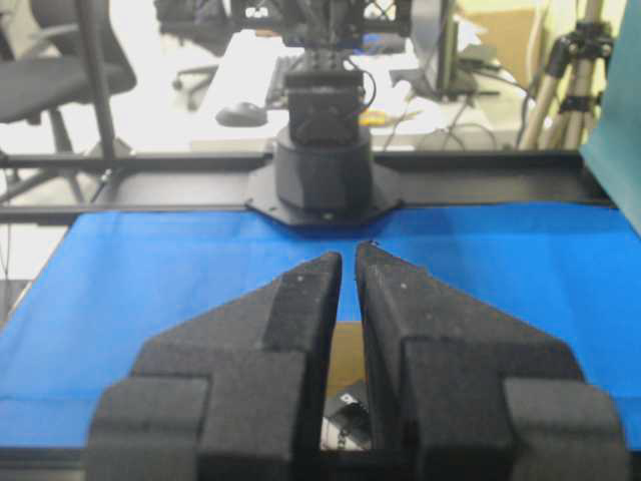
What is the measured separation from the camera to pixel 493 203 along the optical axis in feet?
2.753

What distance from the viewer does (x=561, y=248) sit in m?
0.744

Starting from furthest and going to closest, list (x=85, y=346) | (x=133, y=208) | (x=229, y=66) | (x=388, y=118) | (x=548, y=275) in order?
(x=229, y=66)
(x=388, y=118)
(x=133, y=208)
(x=548, y=275)
(x=85, y=346)

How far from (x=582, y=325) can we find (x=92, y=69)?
27.45 inches

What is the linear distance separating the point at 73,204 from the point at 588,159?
69.0cm

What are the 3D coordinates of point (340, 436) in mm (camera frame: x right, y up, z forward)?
(16, -128, 448)

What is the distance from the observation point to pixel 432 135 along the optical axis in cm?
135.8

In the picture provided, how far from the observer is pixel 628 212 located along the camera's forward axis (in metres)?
0.777

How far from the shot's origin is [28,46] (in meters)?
2.594

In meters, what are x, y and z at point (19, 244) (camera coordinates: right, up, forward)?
(-0.353, 0.007, 0.772)

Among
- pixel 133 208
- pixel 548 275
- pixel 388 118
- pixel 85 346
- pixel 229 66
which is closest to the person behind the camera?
pixel 85 346

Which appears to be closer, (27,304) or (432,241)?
(27,304)

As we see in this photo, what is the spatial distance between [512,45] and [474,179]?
1.506 m

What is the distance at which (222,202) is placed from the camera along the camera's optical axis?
851mm

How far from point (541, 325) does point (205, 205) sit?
0.438 meters

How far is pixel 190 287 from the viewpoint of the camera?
2.256 feet

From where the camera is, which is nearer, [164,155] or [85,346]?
[85,346]

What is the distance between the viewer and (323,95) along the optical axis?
706 millimetres

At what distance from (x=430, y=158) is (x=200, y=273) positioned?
397mm

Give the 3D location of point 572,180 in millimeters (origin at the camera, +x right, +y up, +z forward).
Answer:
(352, 95, 896)

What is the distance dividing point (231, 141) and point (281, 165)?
0.538 metres

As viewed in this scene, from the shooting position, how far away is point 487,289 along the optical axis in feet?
2.223

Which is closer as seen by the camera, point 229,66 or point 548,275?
point 548,275
